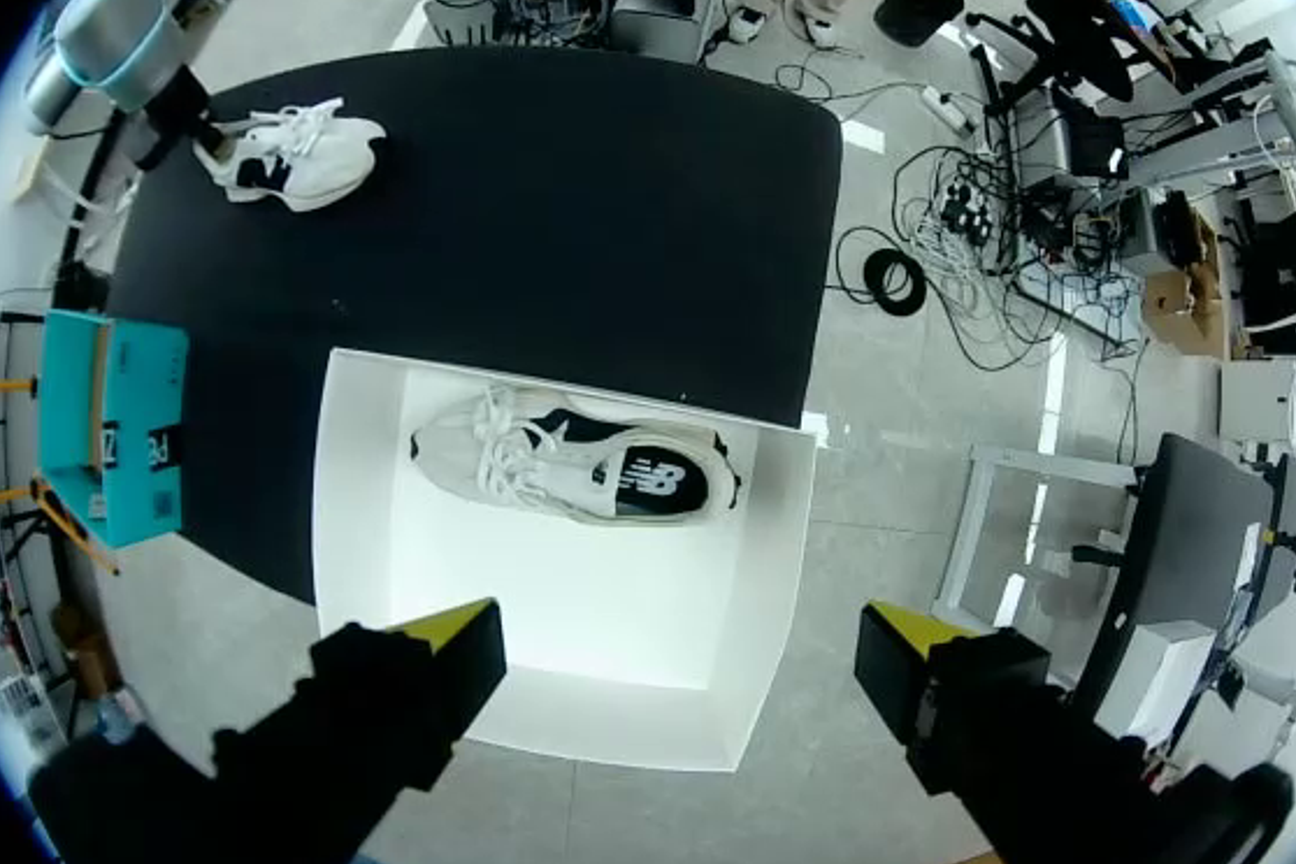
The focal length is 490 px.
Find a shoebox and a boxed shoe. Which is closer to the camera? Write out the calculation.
Shoebox: pixel (618, 646), depth ≈ 48.0 cm
Boxed shoe: pixel (584, 463), depth ≈ 37.0 cm
Depths: 37.0 < 48.0
Closer: boxed shoe
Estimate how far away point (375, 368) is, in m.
0.377
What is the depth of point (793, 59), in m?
1.188
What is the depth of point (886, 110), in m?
1.220
